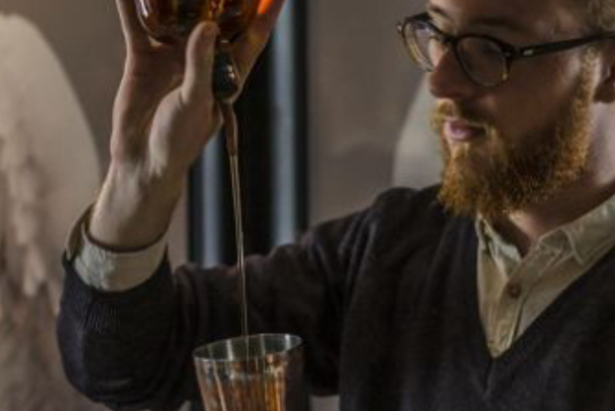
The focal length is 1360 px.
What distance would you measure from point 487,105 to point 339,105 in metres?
0.58

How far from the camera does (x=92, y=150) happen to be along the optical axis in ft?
6.27

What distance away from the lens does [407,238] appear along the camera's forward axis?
1593 mm

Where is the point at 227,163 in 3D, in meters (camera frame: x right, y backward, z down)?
(-0.12, -1.97, -0.06)

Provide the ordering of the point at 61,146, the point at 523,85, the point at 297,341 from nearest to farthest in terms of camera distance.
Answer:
the point at 297,341, the point at 523,85, the point at 61,146

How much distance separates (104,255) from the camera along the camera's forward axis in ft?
4.71

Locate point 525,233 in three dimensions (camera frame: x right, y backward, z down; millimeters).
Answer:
(242, -1503, 31)

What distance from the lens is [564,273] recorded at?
1.44 metres

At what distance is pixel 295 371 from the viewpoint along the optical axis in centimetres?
117

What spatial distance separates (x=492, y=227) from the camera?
4.93ft

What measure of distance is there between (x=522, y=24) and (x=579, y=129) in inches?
5.1

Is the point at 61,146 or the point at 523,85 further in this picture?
the point at 61,146

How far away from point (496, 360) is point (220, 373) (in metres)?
0.38

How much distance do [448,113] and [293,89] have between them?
0.54 metres

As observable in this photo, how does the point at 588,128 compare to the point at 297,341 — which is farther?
the point at 588,128

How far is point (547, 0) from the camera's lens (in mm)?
1418

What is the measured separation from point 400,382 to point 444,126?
289 mm

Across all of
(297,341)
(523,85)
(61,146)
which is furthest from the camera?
(61,146)

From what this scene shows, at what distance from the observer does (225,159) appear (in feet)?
6.44

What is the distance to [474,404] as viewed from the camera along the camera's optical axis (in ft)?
4.66

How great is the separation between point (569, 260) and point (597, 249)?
31mm

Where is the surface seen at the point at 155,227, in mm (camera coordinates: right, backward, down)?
(-160, -1435, 23)
